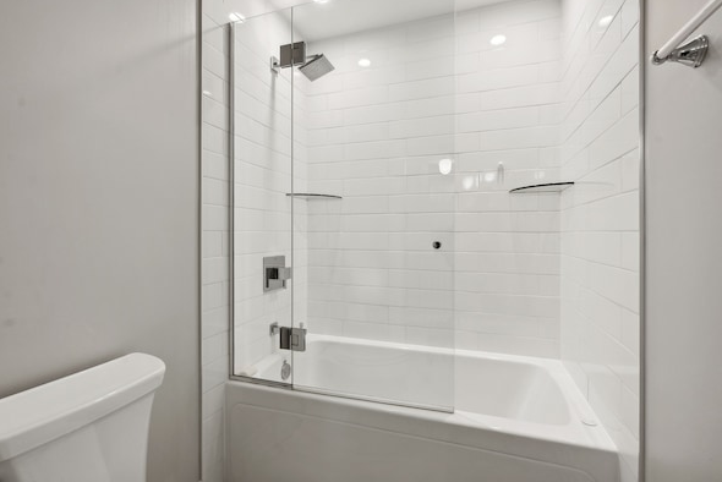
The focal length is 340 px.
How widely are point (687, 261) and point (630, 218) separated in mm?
293

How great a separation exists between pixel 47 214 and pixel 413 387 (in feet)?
4.61

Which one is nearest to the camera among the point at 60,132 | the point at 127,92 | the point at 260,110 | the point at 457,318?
the point at 60,132

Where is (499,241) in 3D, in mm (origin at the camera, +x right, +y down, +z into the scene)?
(834, 3, 2032)

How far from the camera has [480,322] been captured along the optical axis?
207cm

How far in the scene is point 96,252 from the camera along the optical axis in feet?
3.50

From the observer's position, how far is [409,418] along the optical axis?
131cm

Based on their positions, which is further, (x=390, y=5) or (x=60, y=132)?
(x=390, y=5)

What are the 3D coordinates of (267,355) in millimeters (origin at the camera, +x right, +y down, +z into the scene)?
(-460, 564, 1719)

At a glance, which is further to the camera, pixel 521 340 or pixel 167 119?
pixel 521 340

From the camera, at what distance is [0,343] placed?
0.86 metres

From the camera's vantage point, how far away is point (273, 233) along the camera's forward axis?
1734 millimetres

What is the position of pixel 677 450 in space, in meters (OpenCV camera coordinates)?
(0.74, 0.49, 0.80)

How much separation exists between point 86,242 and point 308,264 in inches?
35.3

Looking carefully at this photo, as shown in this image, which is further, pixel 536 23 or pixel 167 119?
pixel 536 23

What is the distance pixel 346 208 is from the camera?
67.6 inches

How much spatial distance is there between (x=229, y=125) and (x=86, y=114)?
0.69 meters

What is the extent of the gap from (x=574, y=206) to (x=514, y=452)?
3.70 ft

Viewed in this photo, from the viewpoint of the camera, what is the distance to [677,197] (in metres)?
0.80

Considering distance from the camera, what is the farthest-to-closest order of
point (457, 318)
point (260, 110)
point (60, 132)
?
point (457, 318) → point (260, 110) → point (60, 132)

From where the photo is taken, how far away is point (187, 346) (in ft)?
4.76

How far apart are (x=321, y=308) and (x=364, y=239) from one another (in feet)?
1.37

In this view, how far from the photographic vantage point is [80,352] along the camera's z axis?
103cm
